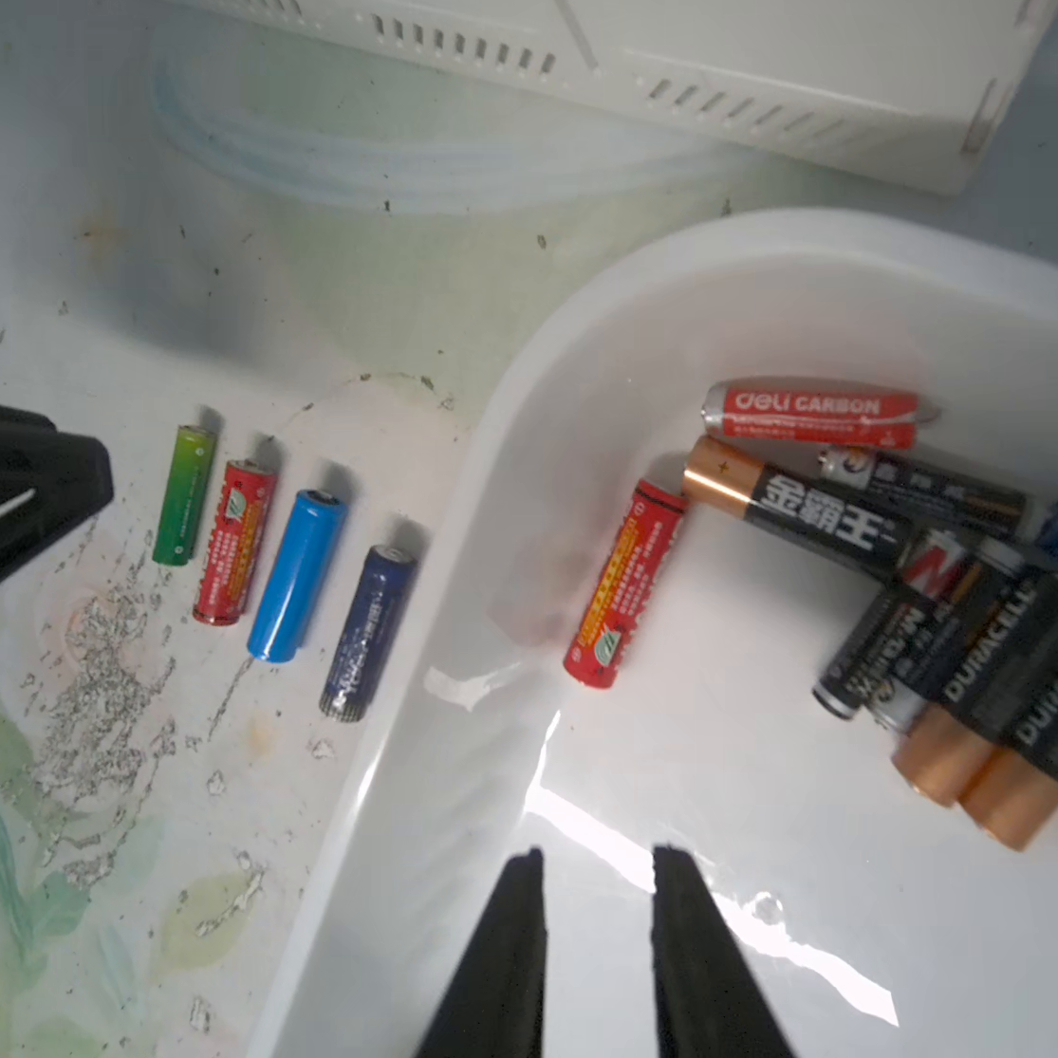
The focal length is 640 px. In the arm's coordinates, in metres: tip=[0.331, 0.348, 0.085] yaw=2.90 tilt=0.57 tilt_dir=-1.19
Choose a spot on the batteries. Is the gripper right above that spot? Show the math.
Batteries: pixel (1042, 634)
Spot straight below the gripper: (674, 728)
Offset right in the image ≈ 0.073 m
Offset up in the image ≈ 0.028 m
Image right, in the arm's axes = (cos(yaw), sin(yaw)) = (cos(2.90), sin(2.90)) = (-0.971, 0.239)
Image up, in the arm's axes = (-sin(yaw), cos(yaw)) = (-0.239, -0.971)
Move = offset right · image right + offset up · image up = 0.073 · (-0.971, 0.239) + 0.028 · (-0.239, -0.971) = (-0.078, -0.010) m
Goal = tip + move = (0.331, 0.348) + (-0.078, -0.010) = (0.253, 0.338) m
Distance to move = √((-0.078)² + (-0.010)²) = 0.079 m
Lined up (within 0.02 m)? 0.079 ≥ 0.02, so no
